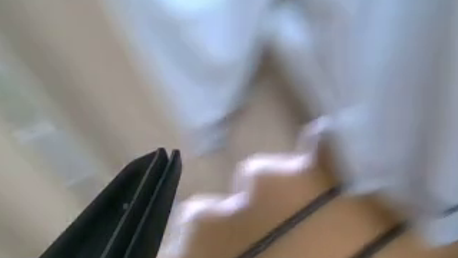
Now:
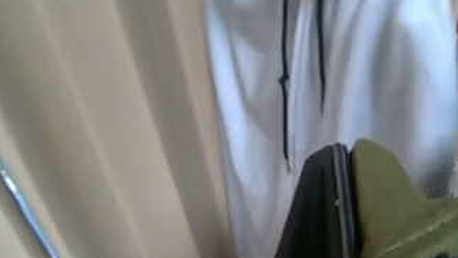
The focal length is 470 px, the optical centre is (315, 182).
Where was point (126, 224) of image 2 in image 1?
[76, 59]
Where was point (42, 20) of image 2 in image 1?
out of view
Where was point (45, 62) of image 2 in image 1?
out of view
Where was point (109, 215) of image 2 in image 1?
[52, 49]
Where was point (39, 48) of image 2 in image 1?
out of view
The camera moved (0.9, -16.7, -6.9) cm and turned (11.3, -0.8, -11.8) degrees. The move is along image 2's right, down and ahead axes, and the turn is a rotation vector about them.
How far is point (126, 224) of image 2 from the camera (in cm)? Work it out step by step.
Match in image 1: (76, 59)
Lens distortion: small
Without the rotation = (76, 59) rotated by (-11.3, 0.8, 11.8) degrees = (113, 111)
Parallax in y = 111 - 224 = -113 px
Pixels from centre = 111 - 182 = -71 px
Depth = (focal length * move down - pixels from centre * move ahead) / parallax = (470 * (-16.7) - (-71) * (-6.9)) / (-113) = (-7849 - 489.9) / (-113) = -8338.9 / (-113) = 73.8 cm
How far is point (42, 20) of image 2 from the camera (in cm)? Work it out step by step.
Match in image 1: out of view, so can't triangulate
Depth by eye ~ 52.0 cm
